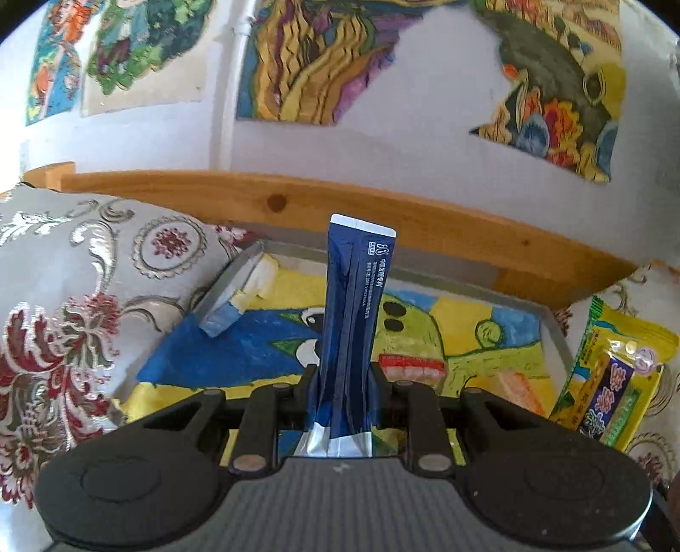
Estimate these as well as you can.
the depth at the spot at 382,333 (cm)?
30.1
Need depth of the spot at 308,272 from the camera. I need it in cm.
34.9
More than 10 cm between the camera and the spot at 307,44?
yes
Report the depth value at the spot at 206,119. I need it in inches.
13.4
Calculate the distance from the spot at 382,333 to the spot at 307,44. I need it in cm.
35.1
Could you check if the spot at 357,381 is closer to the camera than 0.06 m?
no
